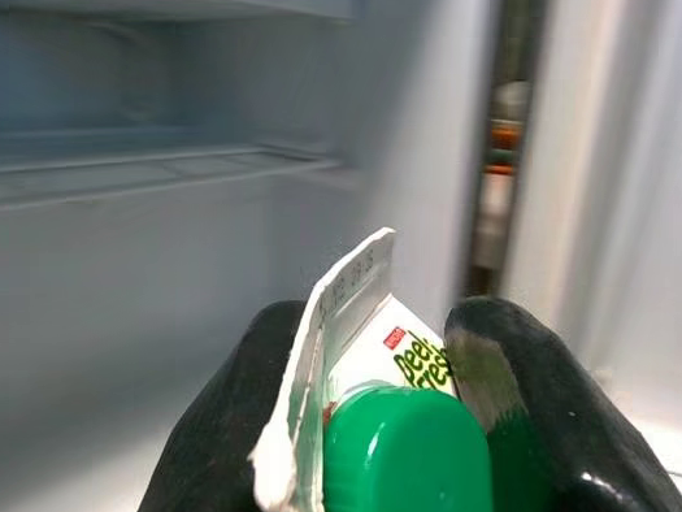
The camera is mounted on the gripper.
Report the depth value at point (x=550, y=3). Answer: approx. 11.6 inches
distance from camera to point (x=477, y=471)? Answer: approx. 2.7 inches
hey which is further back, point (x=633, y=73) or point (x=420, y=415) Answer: point (x=633, y=73)
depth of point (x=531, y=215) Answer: approx. 12.5 inches
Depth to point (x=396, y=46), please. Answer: approx. 14.4 inches
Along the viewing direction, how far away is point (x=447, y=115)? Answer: approx. 14.0 inches
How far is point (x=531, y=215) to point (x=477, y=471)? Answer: approx. 10.7 inches
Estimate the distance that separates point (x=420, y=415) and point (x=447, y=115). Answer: approx. 12.4 inches
